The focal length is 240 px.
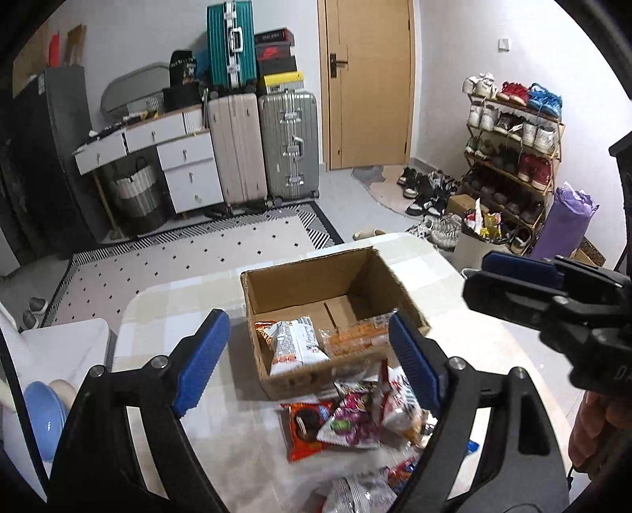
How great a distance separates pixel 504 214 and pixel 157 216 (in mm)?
2438

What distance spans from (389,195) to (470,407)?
191.5 centimetres

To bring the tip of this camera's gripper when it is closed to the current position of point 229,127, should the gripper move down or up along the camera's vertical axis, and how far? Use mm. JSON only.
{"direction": "up", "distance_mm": 768}

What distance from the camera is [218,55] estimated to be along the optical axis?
3.407 ft

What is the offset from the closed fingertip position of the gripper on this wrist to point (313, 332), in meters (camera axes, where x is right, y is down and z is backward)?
(0.006, 0.086, -0.211)

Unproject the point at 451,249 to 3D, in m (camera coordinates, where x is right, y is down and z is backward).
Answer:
(0.782, 0.004, -1.194)

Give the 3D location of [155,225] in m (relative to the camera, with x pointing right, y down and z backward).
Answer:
(-1.115, -0.169, -1.512)

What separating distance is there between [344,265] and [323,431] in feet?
0.79

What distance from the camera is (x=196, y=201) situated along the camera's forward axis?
4.990ft

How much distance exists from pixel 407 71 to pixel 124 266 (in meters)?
2.96

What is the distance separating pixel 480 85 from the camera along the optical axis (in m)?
1.06

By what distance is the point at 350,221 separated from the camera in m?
1.52

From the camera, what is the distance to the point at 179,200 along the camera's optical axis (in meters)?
1.47

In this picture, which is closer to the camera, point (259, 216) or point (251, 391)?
point (251, 391)

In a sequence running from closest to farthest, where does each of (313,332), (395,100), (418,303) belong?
1. (313,332)
2. (418,303)
3. (395,100)

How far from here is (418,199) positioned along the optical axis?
1603mm

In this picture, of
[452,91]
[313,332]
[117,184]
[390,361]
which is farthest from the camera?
[452,91]

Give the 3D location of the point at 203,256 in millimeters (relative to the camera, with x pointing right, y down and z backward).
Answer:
(-590, 38, -1271)

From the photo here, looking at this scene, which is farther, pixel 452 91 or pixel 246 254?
pixel 452 91

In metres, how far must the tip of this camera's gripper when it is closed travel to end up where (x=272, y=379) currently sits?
0.14

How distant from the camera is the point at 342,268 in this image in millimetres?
379

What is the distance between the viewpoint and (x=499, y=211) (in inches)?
51.38

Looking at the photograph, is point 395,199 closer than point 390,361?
No

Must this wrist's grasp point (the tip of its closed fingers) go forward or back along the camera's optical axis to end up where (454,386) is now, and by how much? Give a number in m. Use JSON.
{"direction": "back", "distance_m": 0.070}

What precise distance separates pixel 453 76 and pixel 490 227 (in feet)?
5.49

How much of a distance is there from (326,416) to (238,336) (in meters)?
0.20

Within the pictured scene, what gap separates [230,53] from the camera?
3.433ft
